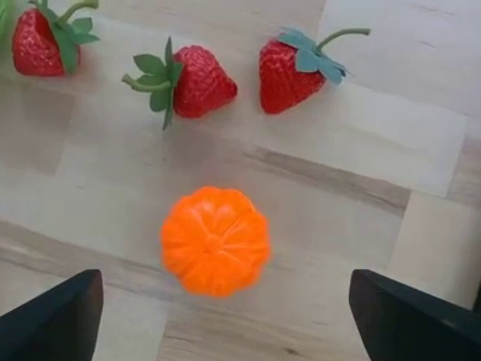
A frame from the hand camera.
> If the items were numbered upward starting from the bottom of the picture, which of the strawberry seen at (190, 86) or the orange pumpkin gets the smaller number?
the orange pumpkin
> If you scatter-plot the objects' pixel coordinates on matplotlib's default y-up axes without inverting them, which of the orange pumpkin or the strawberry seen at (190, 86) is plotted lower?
the strawberry
